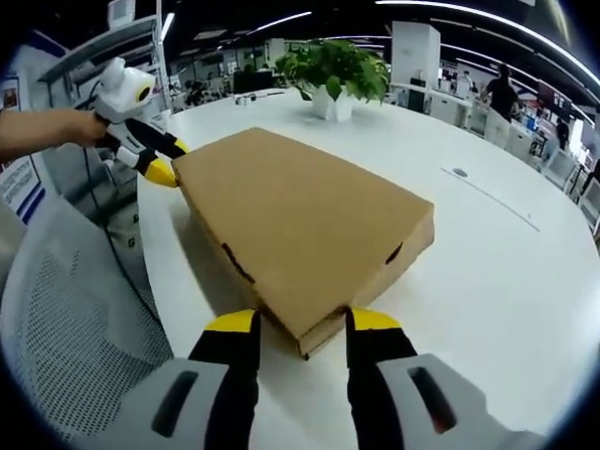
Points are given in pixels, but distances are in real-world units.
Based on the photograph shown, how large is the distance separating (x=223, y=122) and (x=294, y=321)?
843 mm

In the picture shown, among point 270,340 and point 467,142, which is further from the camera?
point 467,142

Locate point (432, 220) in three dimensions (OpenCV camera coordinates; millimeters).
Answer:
(112, -3, 155)

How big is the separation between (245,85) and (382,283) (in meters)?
3.074

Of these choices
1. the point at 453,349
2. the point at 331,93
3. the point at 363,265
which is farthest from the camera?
the point at 331,93

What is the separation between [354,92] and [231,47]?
6568mm

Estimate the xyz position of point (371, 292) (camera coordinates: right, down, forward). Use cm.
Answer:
(4.4, 4.1, 12.0)

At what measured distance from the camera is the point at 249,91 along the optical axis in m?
2.409

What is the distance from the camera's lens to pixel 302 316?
0.322 feet

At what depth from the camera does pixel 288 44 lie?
4.803 m

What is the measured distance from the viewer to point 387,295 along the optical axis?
7.83 inches

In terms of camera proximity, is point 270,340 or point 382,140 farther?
point 382,140

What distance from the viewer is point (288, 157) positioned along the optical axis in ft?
0.725

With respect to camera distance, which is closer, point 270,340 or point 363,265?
point 363,265

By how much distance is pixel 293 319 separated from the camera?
3.83 inches

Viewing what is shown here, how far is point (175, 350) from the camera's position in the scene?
0.157 m

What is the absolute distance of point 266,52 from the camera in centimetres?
484.2

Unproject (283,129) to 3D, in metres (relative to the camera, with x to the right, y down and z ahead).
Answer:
(-0.051, -0.289, 0.596)

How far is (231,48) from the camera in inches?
173.92

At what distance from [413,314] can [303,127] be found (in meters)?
0.582

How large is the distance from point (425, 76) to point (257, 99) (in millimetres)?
4842

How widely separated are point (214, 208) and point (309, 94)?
72.6 cm

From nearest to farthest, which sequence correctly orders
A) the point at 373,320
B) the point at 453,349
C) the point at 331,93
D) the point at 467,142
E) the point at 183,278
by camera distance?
the point at 373,320, the point at 453,349, the point at 183,278, the point at 331,93, the point at 467,142
